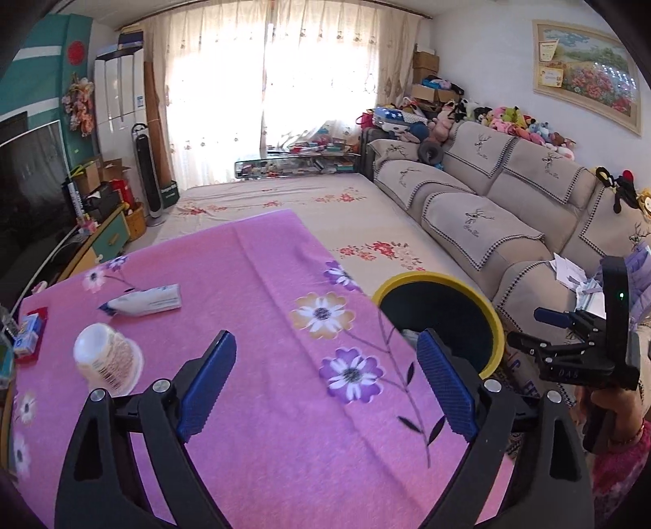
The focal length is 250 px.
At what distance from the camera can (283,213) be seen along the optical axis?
445mm

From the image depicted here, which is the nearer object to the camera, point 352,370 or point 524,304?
point 352,370

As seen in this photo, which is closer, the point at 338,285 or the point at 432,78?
the point at 338,285

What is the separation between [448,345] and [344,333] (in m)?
0.31

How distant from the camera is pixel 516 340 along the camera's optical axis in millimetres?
196

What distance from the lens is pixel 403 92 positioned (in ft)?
7.36

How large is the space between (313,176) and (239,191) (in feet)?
2.41

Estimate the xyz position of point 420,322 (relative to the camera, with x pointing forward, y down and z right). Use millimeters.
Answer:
(477, 109, 198)

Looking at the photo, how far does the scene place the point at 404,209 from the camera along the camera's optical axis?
172.4cm

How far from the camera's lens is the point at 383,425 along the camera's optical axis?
0.619 ft

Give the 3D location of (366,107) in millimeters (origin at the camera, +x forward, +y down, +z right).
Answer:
(2356, -1799, 485)

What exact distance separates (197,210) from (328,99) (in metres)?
1.79

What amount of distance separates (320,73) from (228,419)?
2856 mm

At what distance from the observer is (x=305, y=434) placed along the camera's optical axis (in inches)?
7.16

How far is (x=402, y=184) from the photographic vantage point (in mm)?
1672

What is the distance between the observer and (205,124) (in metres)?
2.08

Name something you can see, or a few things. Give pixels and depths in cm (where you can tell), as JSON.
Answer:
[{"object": "table", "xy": [265, 285], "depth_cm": 32.7}, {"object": "flattened white-and-blue packet", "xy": [145, 303], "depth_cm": 25.9}, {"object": "printed label", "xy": [104, 362]}]

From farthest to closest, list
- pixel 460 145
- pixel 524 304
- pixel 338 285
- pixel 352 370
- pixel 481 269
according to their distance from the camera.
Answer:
pixel 460 145 → pixel 481 269 → pixel 524 304 → pixel 338 285 → pixel 352 370
